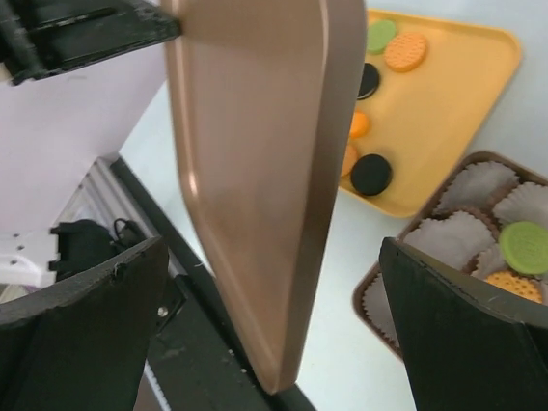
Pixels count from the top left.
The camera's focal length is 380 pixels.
In the real scene, the surface at (59, 382) and the surface at (150, 223) are separated by 56.8 centimeters, point to point.
The surface at (59, 382) appears at a camera distance of 7.7 centimeters.
The surface at (276, 228) sits 13.5 centimeters from the camera.
The camera sees the surface at (503, 250) at a depth of 30.3 centimeters.
From the look of it, the surface at (150, 223) is 62.2 centimeters from the camera.
Out of the surface at (97, 307) and the surface at (40, 187), closest to the camera is the surface at (97, 307).
